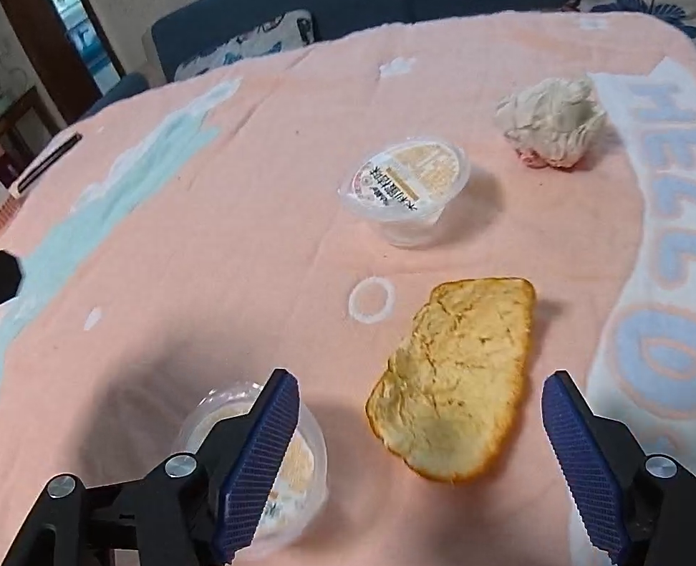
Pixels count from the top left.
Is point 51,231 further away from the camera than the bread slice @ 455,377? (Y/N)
Y
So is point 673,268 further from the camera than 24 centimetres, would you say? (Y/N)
N
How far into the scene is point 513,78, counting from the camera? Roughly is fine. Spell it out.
thirty-one centimetres
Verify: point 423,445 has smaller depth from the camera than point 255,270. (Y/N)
Y
